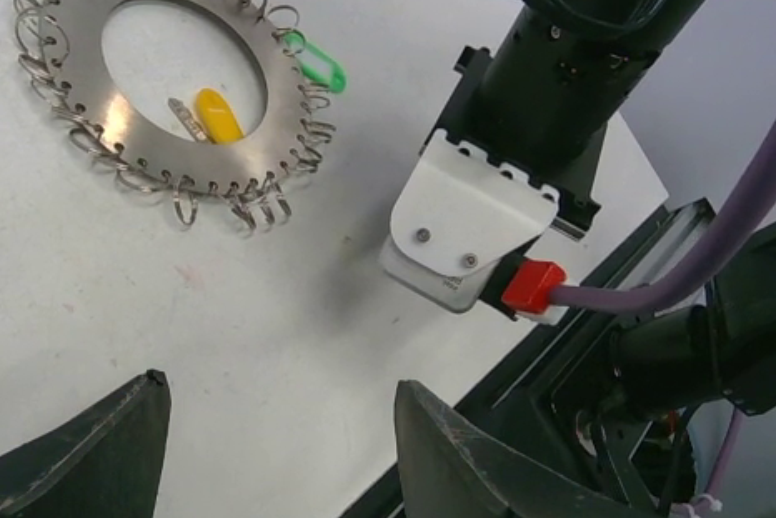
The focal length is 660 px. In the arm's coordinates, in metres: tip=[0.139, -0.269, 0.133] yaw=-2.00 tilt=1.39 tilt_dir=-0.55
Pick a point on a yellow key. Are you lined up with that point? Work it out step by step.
Yellow key: pixel (212, 109)
Spot straight below the gripper: (100, 480)
Error right in the image ≈ 0.023 m
Error up in the image ≈ 0.180 m
Image right, in the arm's axes = (cos(yaw), sin(yaw)) = (cos(-2.00), sin(-2.00)) = (-0.416, -0.909)
Image up, in the arm's axes = (-sin(yaw), cos(yaw)) = (0.909, -0.416)
Move = error right × image right + error up × image up = 0.023 × (-0.416, -0.909) + 0.180 × (0.909, -0.416) = (0.154, -0.096) m
Target = tip + move = (0.139, -0.269) + (0.154, -0.096) = (0.293, -0.365) m
Distance to move = √(0.154² + (-0.096)²) = 0.181 m
Lined up (within 0.02 m)? 0.181 ≥ 0.02, so no
